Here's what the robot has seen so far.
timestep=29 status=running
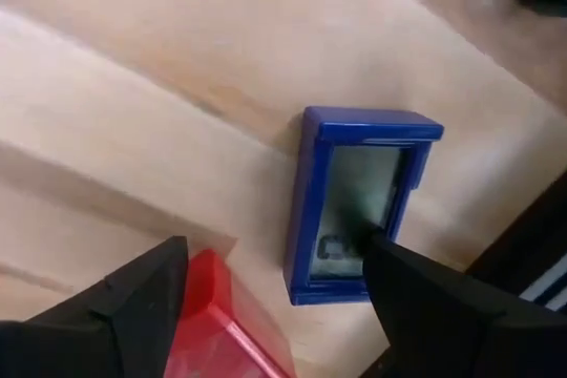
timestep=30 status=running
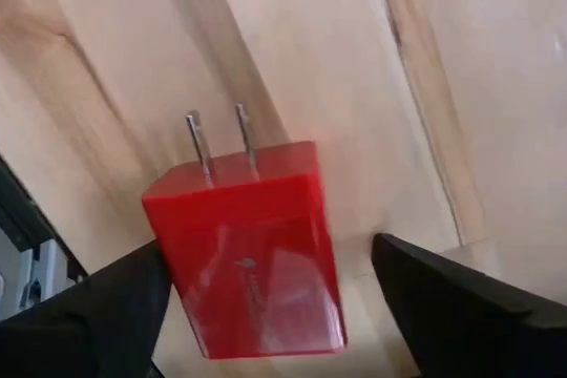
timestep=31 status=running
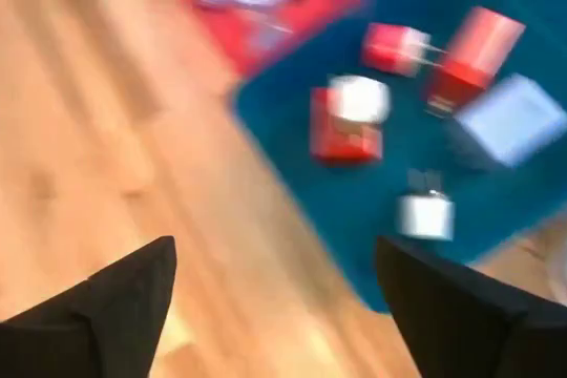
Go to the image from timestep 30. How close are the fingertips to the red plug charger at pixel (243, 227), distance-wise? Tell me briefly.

approx 3.6 centimeters

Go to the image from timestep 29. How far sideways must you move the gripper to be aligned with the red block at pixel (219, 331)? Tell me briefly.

Close to 1.9 centimeters to the left.

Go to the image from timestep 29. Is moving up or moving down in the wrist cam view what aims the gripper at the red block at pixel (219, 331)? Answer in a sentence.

Go down.

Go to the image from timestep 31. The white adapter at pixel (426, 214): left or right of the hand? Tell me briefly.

The white adapter at pixel (426, 214)? right.

